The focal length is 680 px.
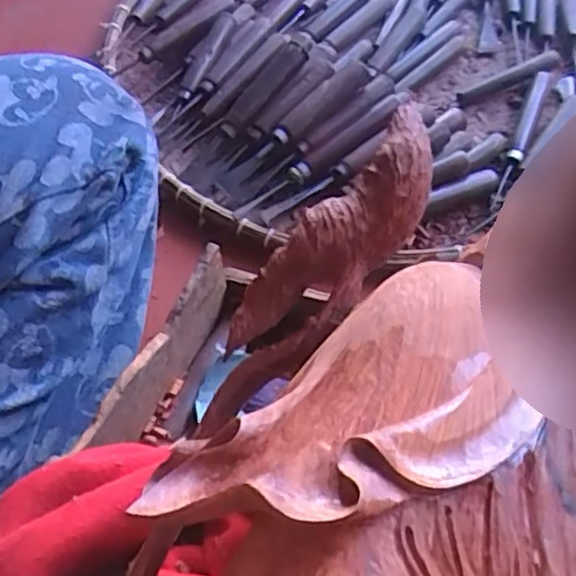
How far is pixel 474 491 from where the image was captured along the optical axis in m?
0.167

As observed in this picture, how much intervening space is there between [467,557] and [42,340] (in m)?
0.297

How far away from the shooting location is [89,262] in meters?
0.396

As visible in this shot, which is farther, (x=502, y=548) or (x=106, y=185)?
(x=106, y=185)

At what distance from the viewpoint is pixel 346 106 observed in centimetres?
58.5

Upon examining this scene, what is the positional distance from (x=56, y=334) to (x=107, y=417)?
0.064 metres

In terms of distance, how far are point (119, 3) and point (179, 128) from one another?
0.168 meters

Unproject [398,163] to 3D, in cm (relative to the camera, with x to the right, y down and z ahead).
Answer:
(3.8, -4.2, 23.1)

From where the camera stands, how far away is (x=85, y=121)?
39.7 cm

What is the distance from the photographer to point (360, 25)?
2.229ft

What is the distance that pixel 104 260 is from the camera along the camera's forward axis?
400 mm

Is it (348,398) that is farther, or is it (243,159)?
(243,159)

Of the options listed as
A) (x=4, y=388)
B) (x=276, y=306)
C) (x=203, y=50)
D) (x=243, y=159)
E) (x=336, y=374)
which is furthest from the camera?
(x=203, y=50)

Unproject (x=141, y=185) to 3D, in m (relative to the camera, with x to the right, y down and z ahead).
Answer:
(-0.089, -0.063, 0.415)

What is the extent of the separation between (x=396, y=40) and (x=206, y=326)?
1.226ft

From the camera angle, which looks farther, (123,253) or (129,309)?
(129,309)

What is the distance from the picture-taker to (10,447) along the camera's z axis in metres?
0.405

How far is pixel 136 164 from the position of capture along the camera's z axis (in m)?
0.400

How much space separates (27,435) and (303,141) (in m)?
0.315

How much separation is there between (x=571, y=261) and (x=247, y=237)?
36.7cm

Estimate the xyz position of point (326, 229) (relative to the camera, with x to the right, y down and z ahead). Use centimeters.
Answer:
(1.3, -2.0, 23.4)

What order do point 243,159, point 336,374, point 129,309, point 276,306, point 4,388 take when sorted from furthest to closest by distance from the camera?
1. point 243,159
2. point 129,309
3. point 4,388
4. point 276,306
5. point 336,374

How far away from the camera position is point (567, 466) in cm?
17.8
